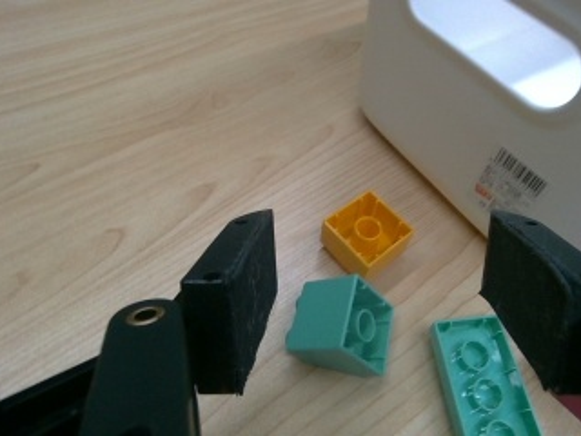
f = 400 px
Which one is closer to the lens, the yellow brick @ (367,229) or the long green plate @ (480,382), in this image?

long green plate

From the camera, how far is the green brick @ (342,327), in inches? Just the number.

6

